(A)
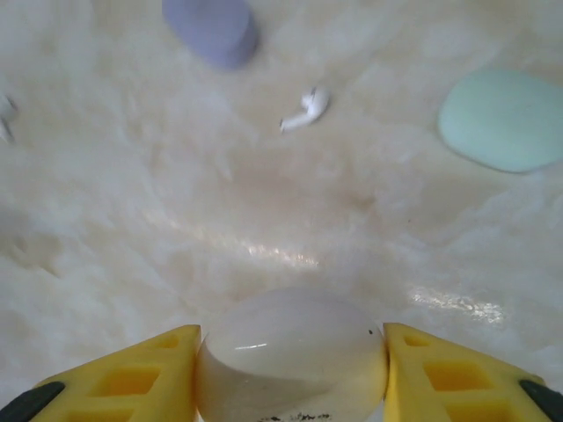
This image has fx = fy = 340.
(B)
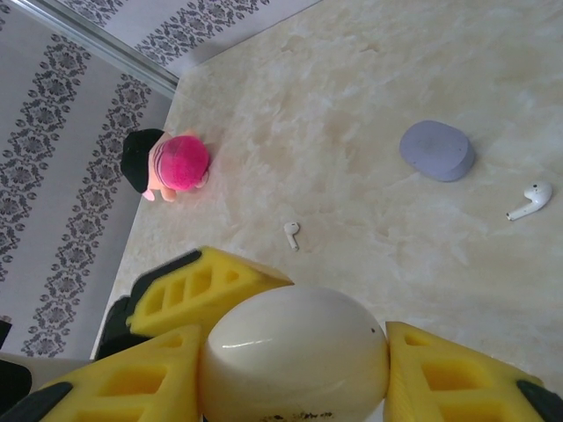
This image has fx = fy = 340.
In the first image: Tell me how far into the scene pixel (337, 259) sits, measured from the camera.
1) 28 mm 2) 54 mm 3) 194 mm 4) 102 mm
3) 194 mm

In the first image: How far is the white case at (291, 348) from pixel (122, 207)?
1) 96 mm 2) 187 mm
2) 187 mm

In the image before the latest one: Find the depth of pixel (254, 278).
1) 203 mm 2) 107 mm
1) 203 mm

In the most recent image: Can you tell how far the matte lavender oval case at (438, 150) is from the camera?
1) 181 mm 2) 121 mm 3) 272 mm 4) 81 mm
3) 272 mm

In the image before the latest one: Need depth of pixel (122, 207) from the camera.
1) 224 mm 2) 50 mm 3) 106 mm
1) 224 mm

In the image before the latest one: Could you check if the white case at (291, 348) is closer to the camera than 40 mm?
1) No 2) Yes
1) No

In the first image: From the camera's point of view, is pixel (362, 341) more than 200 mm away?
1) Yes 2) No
2) No

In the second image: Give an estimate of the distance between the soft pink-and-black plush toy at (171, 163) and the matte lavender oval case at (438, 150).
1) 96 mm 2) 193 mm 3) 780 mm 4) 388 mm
4) 388 mm

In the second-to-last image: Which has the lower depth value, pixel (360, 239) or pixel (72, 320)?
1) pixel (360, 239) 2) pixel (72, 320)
1) pixel (360, 239)

